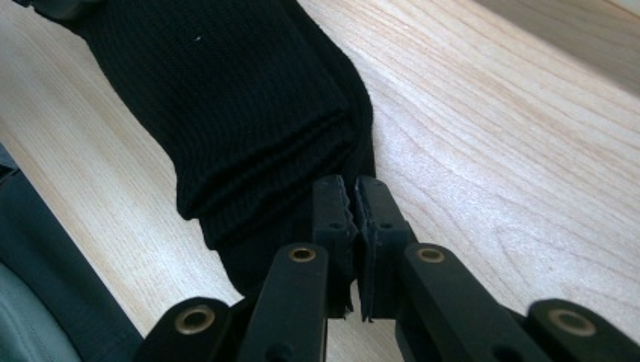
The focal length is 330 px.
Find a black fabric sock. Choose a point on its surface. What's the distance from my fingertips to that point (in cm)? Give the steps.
Where the fingertips would meet: pixel (345, 205), depth ≈ 11.2 cm
Black fabric sock: pixel (234, 79), depth ≈ 12.1 cm
Forward = object depth - fingertip depth = 12.1 - 11.2 = 0.9 cm
Right of the fingertips ≈ -4.0 cm
Down from the fingertips ≈ -4.6 cm
Total distance = sqrt(forward^2 + right^2 + down^2) = sqrt(0.9^2 + (-4.0)^2 + (-4.6)^2) = 6.2 cm
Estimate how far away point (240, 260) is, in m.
0.11
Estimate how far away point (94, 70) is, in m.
0.17
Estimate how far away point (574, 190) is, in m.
0.11
